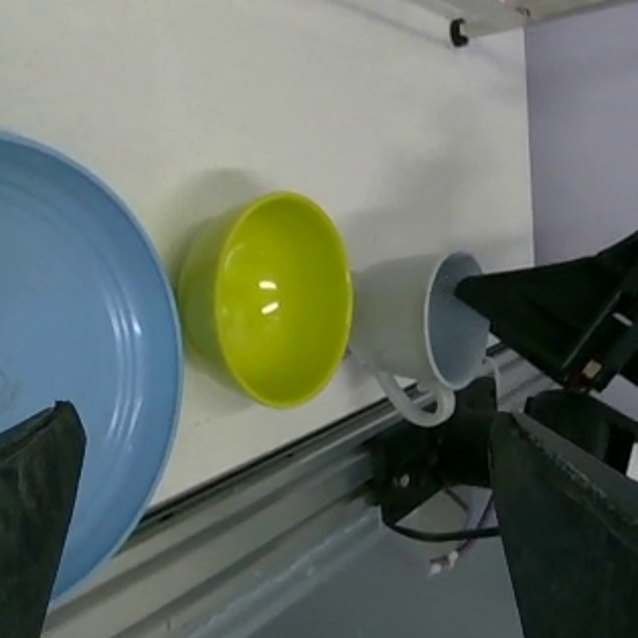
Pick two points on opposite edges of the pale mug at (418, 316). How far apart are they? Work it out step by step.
True span ≈ 11.1 cm
Edges: (415, 256), (425, 426)
Apparent span = √((425 - 415)² + (426 - 256)²) = 170 px
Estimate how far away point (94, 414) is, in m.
0.38
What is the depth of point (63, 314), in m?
0.36
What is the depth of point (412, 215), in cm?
62.6
